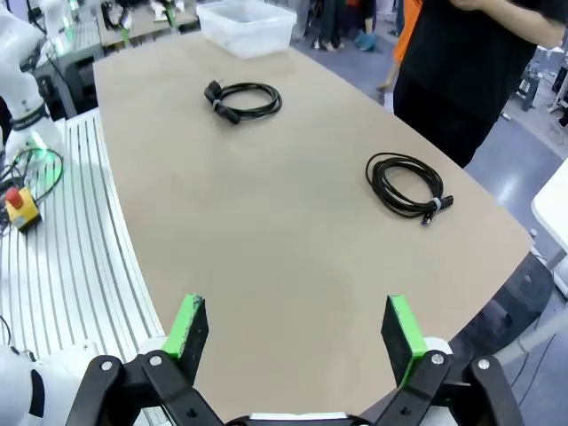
the bin located at (248, 27) distance from viewpoint: 29.1 inches.
range delta the surface at (555, 127) minus the surface at (283, 279): 83.2 inches.
the surface at (484, 169)/the surface at (30, 75) closer to camera: The surface at (30, 75).
